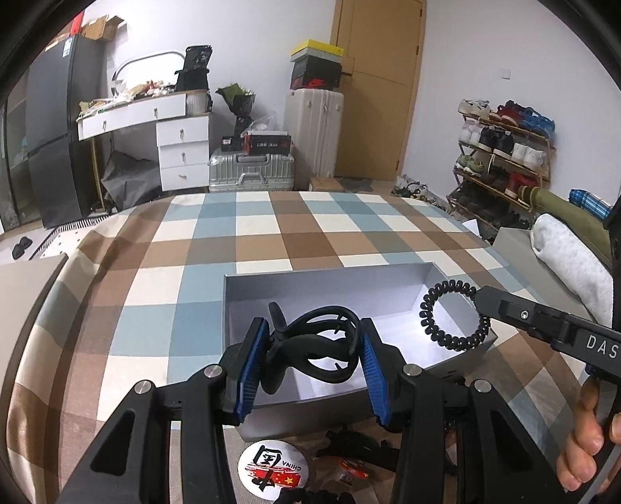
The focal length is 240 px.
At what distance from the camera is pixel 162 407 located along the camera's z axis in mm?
59

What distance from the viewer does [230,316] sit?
16.7 centimetres

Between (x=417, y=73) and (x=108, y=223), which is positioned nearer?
(x=108, y=223)

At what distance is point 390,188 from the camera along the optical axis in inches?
83.14

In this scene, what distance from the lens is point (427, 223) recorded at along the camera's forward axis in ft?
1.506

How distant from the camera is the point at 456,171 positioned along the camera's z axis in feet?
4.585

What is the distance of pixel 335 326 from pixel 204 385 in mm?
66

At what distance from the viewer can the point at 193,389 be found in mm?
64

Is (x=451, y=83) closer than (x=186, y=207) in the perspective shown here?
No

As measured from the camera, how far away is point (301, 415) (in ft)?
0.340

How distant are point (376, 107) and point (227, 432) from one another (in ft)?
7.667

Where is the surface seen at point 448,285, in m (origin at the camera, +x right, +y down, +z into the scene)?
(0.093, 0.022, 0.145)

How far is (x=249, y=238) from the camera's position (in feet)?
1.079

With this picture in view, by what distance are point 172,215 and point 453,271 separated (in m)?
0.460

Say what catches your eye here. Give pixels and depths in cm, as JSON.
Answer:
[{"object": "open grey box", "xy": [249, 307], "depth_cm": 17.9}, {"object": "round white badge", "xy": [272, 466], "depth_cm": 10.2}]

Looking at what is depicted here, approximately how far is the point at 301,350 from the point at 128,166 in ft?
6.533

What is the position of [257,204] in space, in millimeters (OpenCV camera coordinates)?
(-97, -87, 431)

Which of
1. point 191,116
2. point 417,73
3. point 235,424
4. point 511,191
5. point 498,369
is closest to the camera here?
point 235,424
